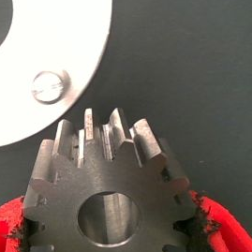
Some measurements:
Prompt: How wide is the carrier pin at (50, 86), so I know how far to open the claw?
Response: around 1.4 centimeters

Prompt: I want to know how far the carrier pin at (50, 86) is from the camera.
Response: around 16.2 centimeters

